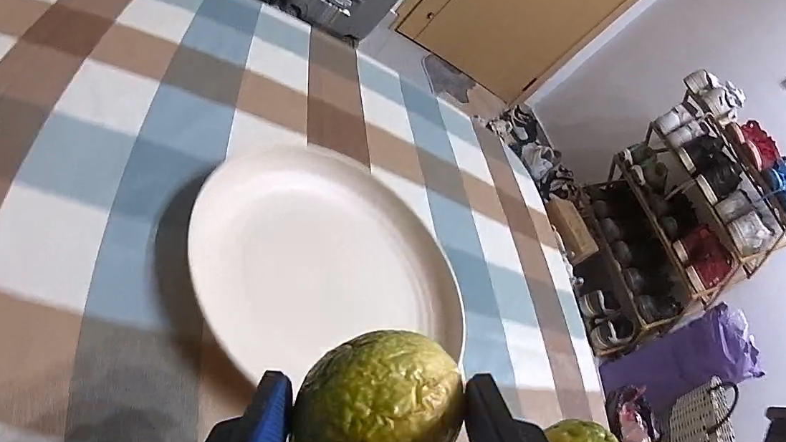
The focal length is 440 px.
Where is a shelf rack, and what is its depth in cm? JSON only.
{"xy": [696, 220], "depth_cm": 131.8}
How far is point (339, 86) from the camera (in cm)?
43.3
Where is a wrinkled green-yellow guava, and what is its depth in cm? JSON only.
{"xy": [378, 407], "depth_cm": 10.3}
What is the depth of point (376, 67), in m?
0.511
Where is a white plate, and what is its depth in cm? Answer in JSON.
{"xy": [316, 256], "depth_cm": 29.2}
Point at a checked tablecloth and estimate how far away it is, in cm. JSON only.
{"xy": [29, 177], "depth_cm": 19.1}
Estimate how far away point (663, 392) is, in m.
1.161
